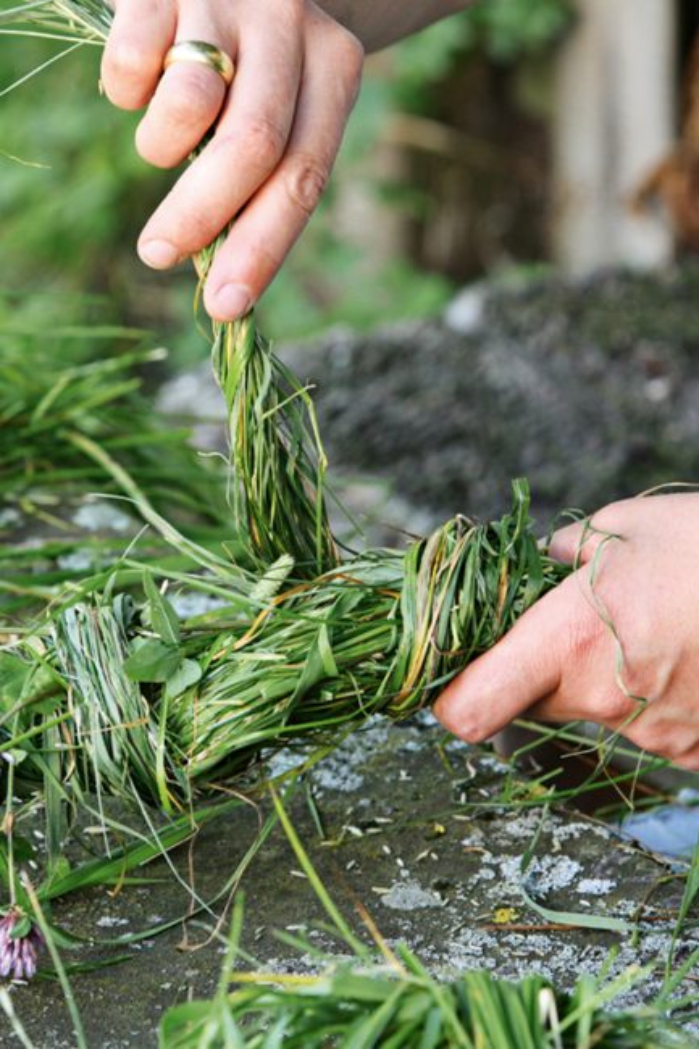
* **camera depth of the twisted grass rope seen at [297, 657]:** 0.652 m
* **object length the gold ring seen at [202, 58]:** 0.020 m
